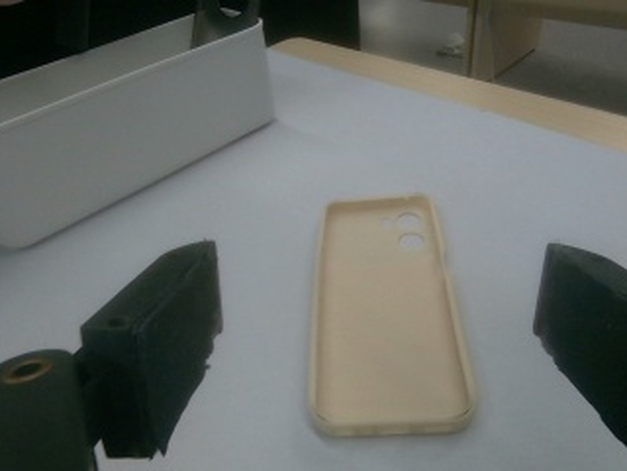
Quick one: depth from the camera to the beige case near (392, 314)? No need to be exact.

25 cm

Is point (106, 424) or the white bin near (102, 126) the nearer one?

point (106, 424)

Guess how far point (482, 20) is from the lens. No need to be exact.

165 cm

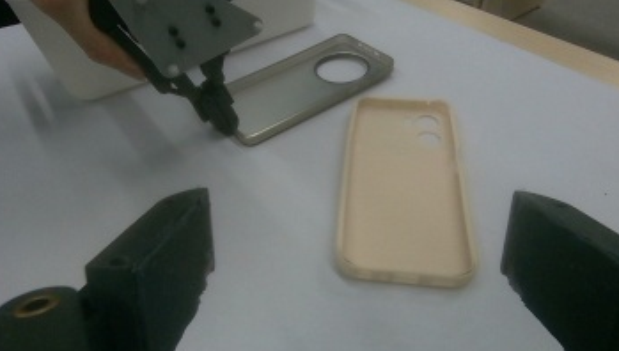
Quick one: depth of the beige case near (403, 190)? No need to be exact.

26 cm

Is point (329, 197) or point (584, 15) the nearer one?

point (329, 197)

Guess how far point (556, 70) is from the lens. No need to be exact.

36 cm

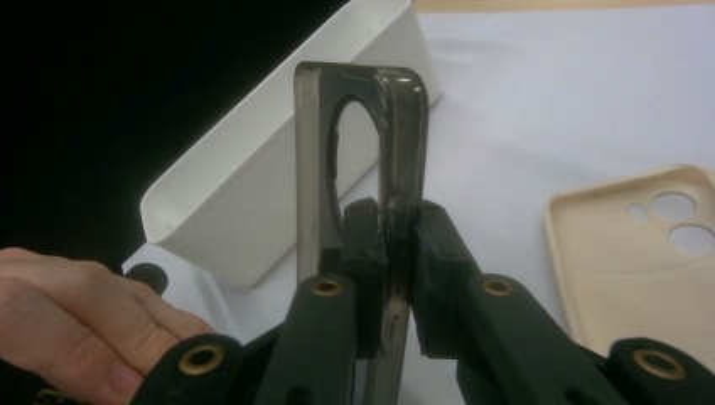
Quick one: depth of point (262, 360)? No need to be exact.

6 cm

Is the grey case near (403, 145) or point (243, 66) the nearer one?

the grey case near (403, 145)

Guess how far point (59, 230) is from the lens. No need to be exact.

58 cm

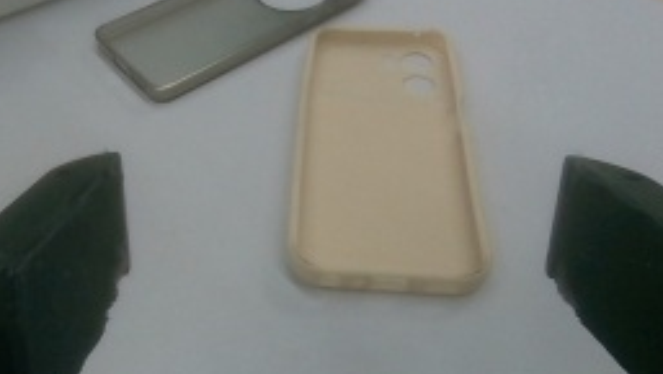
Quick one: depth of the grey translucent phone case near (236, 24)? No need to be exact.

34 cm

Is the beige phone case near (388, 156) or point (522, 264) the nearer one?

point (522, 264)

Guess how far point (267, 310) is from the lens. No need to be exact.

22 cm

